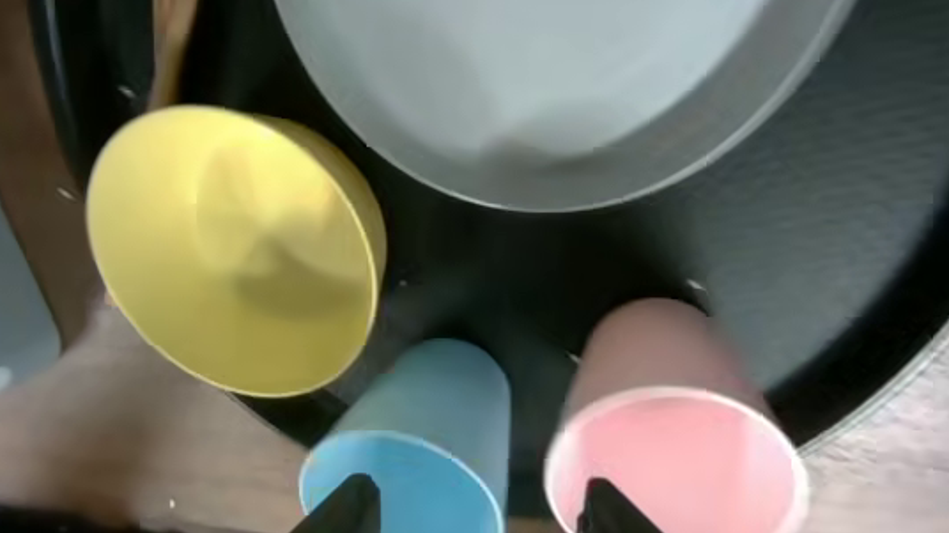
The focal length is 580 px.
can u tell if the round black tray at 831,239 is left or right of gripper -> My answer: right.
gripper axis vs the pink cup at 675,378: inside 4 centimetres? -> no
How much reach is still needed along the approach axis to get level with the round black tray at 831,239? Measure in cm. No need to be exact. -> Estimated 13 centimetres.
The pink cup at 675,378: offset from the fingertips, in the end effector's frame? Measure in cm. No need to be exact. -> The gripper should go 6 centimetres right, 2 centimetres down and 7 centimetres forward.
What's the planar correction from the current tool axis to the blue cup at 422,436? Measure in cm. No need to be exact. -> To line the gripper up with the blue cup at 422,436 in its own frame, it should move 2 centimetres left and 5 centimetres down.
